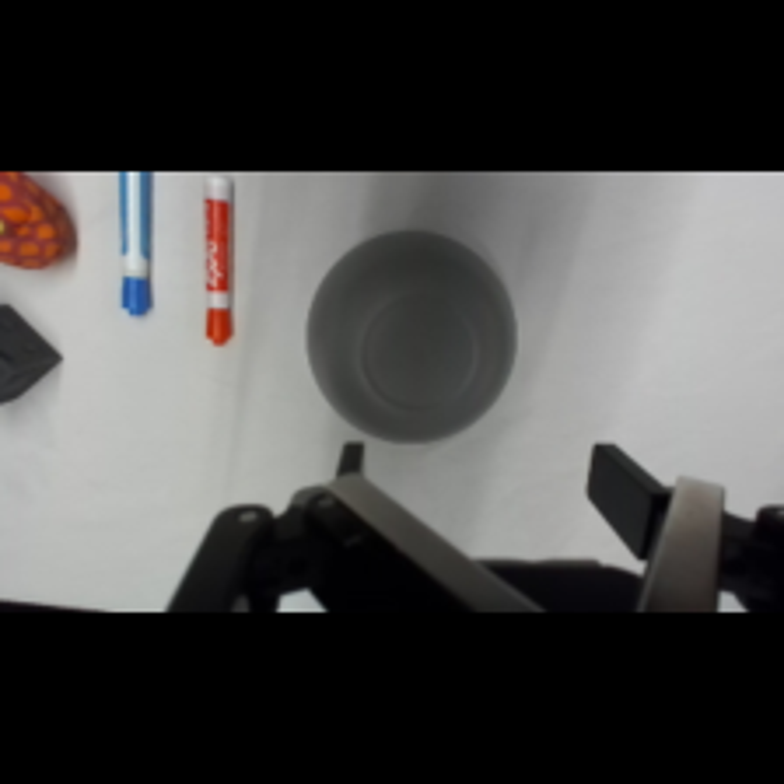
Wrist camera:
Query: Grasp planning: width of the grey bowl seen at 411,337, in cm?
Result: ~16.0cm
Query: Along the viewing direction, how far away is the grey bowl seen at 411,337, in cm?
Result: ~29.6cm
